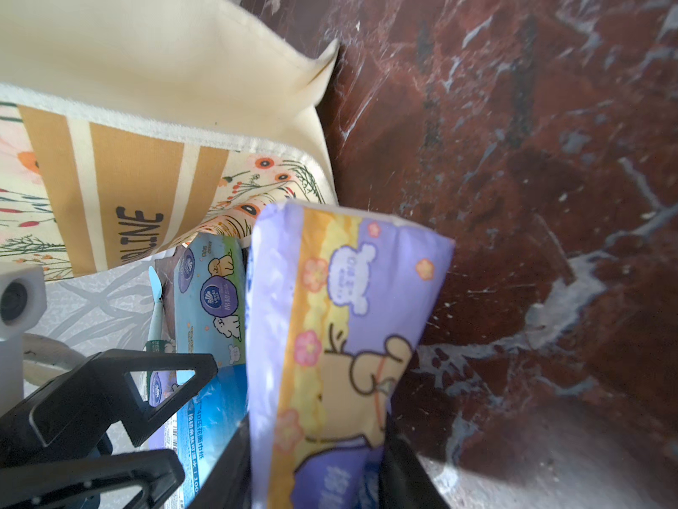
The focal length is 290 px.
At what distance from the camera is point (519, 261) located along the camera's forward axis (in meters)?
0.13

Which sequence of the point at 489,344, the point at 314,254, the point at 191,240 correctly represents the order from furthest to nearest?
the point at 191,240 > the point at 489,344 > the point at 314,254

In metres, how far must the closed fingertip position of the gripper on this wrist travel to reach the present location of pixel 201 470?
0.17

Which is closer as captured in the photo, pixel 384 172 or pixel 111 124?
pixel 111 124

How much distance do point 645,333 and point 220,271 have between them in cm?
29.2

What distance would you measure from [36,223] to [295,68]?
0.640 ft

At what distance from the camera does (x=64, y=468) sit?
0.10 m

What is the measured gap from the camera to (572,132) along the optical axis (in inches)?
4.76

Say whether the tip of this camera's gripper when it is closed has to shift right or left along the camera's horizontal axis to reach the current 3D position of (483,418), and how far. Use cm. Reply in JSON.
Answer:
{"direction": "right", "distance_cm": 7.2}

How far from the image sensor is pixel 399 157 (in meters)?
0.18

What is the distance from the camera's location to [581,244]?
0.12m

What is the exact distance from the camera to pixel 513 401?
127 millimetres

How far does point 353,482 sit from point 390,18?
0.23 m

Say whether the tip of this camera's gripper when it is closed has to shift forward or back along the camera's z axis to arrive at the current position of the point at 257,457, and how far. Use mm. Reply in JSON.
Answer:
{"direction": "back", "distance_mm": 28}

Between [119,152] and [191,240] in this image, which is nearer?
[119,152]

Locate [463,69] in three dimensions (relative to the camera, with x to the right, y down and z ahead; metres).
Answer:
(0.064, -0.089, 0.155)

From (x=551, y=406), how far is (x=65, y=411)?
243 mm

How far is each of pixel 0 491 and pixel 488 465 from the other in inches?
7.51

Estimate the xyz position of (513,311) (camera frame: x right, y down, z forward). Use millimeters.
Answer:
(74, 23, 130)

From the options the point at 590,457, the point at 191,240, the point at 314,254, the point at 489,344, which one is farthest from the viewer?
the point at 191,240

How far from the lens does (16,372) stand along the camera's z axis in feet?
0.48

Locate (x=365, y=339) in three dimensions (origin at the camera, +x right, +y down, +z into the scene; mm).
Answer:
(6, 19, 69)

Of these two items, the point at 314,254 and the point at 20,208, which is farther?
the point at 20,208

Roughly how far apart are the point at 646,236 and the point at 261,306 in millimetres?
127

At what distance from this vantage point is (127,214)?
0.19 m

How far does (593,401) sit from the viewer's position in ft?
0.36

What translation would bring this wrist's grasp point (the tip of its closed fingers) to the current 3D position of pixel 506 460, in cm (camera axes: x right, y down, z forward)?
(7.8, 3.0, 3.3)
